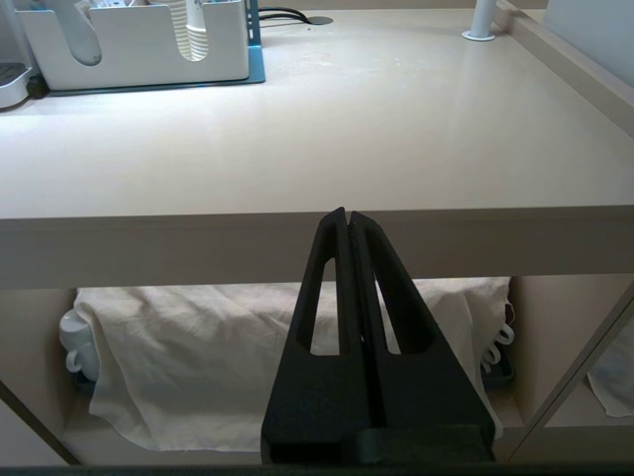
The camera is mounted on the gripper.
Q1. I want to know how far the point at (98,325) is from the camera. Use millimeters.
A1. I'd say 695 mm.

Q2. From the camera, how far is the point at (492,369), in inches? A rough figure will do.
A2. 31 in, roughly.

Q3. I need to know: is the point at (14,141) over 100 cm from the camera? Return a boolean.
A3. false

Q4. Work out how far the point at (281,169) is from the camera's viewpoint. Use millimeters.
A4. Depth: 442 mm.

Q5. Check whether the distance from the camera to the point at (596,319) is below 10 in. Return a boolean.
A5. false

